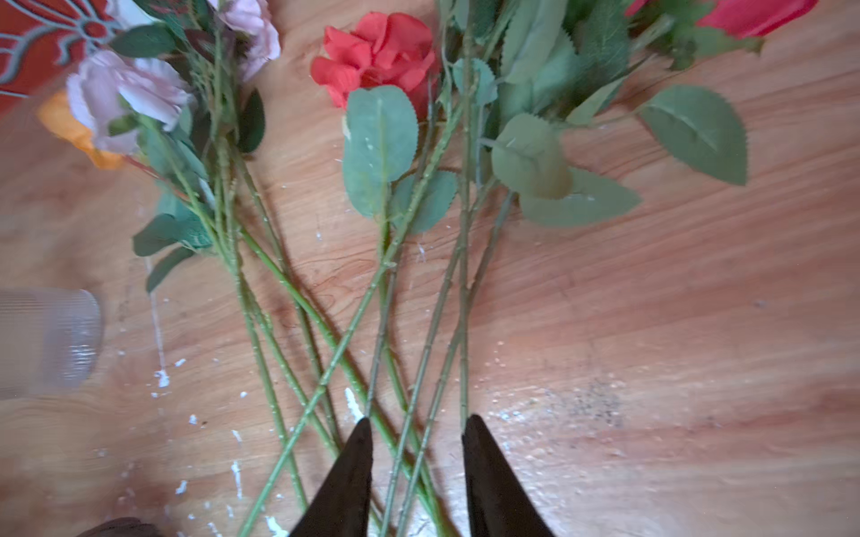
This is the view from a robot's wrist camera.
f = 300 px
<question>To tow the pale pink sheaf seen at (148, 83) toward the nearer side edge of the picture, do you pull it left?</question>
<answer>Yes.</answer>
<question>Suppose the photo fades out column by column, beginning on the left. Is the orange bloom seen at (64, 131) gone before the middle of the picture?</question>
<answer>Yes.</answer>
